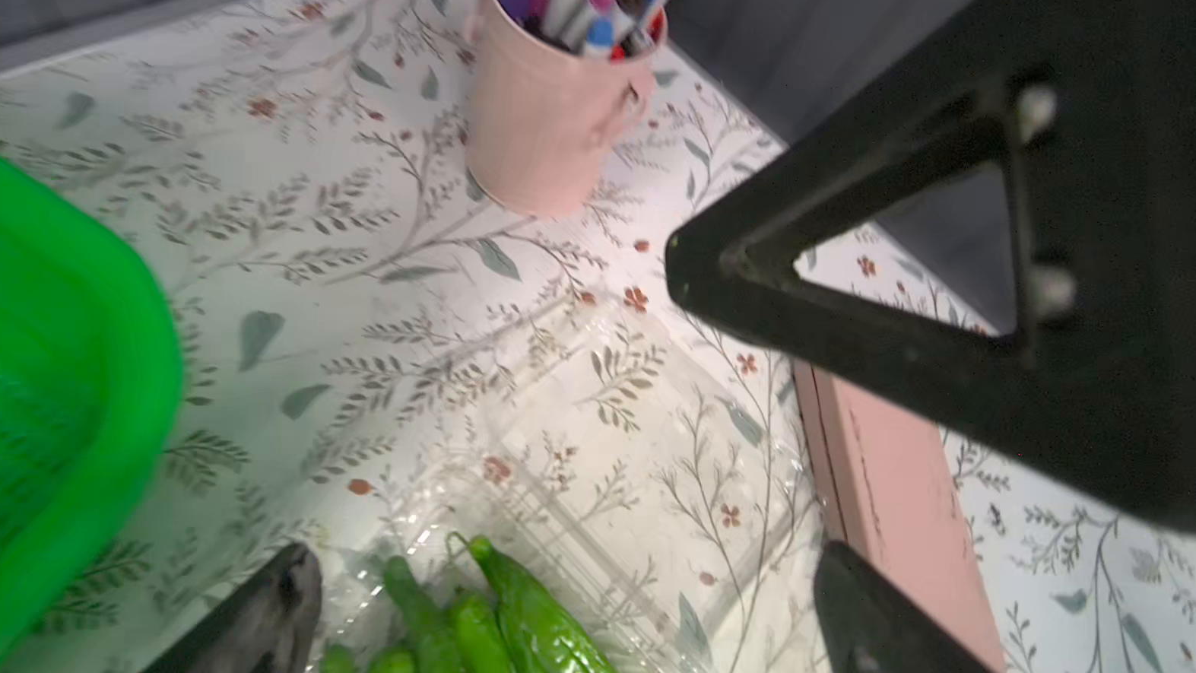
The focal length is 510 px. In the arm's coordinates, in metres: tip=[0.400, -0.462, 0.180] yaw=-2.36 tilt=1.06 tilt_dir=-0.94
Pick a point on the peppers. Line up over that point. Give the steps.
Peppers: at (464, 642)
Where the gripper would land: (475, 598)
Gap right in the image ≈ -0.003 m
Gap up in the image ≈ -0.014 m
Image right, in the arm's axes = (cos(yaw), sin(yaw)) = (cos(-2.36), sin(-2.36)) = (-0.710, -0.704)
Image up, in the arm's axes = (-sin(yaw), cos(yaw)) = (0.704, -0.710)
Move = gap right × image right + gap up × image up = -0.003 × (-0.710, -0.704) + (-0.014) × (0.704, -0.710) = (-0.008, 0.012) m
New position = tip + move = (0.400, -0.462) + (-0.008, 0.012) = (0.392, -0.450) m
Distance to move = √((-0.008)² + 0.012²) = 0.014 m
Already lined up (within 0.02 m)? 0.014 < 0.02, so yes
